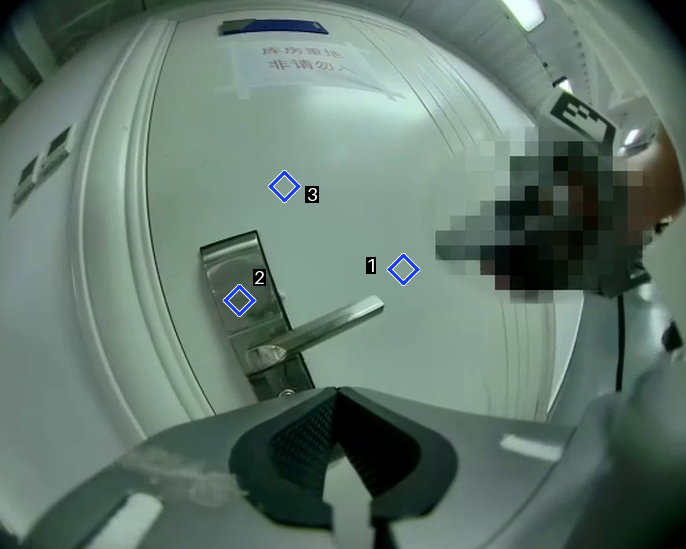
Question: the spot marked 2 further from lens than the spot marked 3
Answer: No

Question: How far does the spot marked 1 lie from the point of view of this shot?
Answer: About 27.4 cm

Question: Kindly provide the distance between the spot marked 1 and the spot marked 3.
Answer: About 20.0 cm

